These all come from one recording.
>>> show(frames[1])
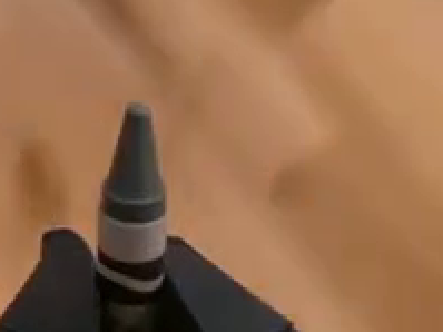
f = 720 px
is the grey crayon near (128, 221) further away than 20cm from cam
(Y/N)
N
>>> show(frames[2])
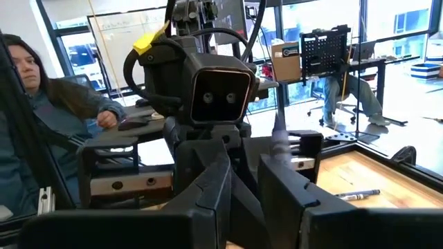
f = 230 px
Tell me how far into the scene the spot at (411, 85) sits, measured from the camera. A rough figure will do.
About 387cm
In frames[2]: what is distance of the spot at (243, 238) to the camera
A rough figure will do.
About 11cm
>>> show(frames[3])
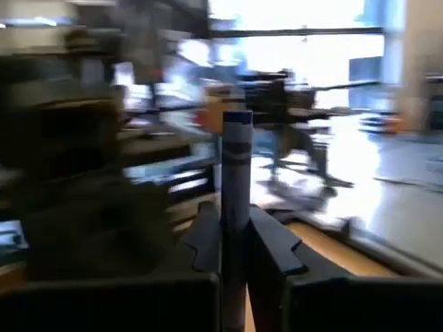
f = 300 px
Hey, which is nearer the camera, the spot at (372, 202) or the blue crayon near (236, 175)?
The blue crayon near (236, 175)
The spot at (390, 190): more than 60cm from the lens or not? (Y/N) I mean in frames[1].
N
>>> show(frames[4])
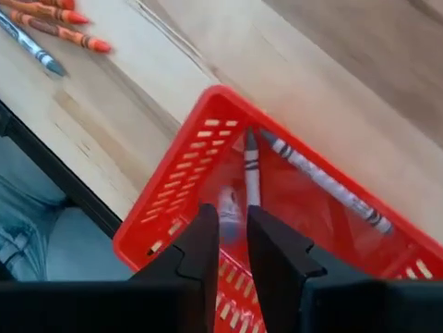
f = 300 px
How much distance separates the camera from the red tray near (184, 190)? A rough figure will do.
About 19cm
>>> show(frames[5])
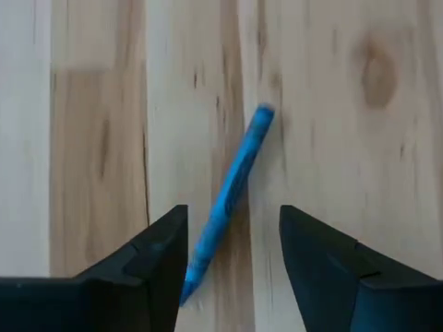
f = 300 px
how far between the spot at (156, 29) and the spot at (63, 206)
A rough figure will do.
About 9cm
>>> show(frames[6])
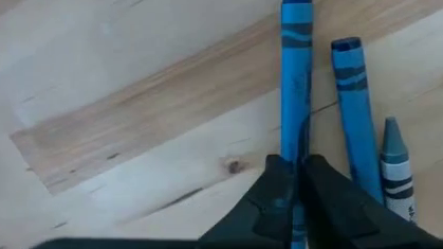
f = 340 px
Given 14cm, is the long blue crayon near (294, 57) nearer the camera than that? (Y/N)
Y
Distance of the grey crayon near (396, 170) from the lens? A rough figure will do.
About 9cm
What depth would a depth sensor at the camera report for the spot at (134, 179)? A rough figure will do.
About 11cm
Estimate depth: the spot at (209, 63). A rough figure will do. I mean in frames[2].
About 16cm
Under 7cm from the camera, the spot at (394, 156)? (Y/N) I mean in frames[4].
N
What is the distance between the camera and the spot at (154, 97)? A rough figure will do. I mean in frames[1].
About 31cm
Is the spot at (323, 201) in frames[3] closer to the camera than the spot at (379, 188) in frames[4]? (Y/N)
N
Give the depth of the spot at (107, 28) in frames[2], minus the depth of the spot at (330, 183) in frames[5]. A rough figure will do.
236cm
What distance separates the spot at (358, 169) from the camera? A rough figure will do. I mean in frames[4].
About 17cm
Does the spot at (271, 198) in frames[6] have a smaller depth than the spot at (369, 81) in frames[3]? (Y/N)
Y
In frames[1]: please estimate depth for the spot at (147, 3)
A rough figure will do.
About 33cm
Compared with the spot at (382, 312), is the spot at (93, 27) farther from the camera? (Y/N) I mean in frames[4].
Y
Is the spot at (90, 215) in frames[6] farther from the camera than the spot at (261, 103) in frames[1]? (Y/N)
N
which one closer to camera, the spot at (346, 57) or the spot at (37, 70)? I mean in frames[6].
The spot at (346, 57)
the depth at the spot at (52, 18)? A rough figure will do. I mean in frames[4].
About 21cm
